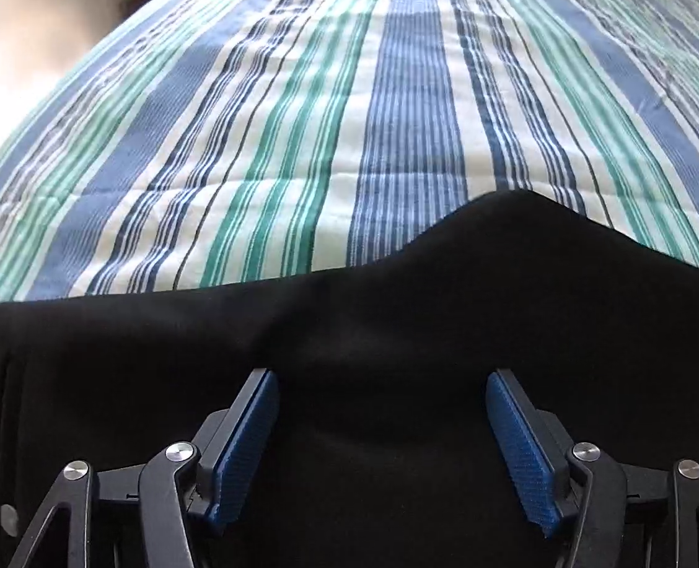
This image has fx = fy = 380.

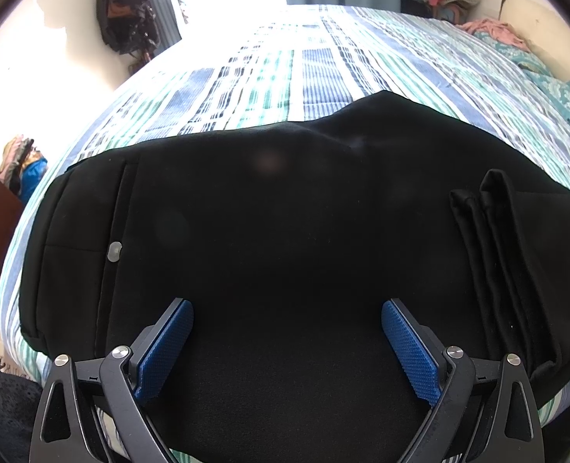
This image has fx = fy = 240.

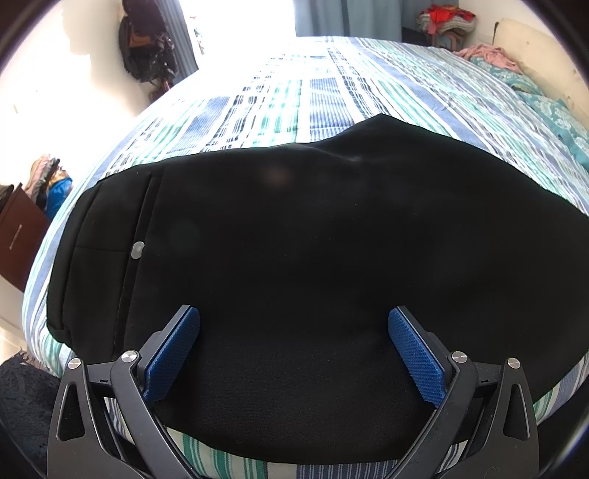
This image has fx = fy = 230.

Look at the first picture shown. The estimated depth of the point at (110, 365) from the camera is 10.9 cm.
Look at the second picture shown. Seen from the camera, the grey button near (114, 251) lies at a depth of 11.5 cm.
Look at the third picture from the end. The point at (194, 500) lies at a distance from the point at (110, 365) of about 6.8 cm.
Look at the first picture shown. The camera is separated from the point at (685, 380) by 9.4 cm.
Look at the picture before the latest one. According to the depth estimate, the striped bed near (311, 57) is 32.9 cm from the camera.
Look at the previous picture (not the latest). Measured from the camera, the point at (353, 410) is 7.6 cm away.
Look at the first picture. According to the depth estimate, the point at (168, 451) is 7.4 cm from the camera.
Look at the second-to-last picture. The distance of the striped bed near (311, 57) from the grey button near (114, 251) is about 40.4 cm.
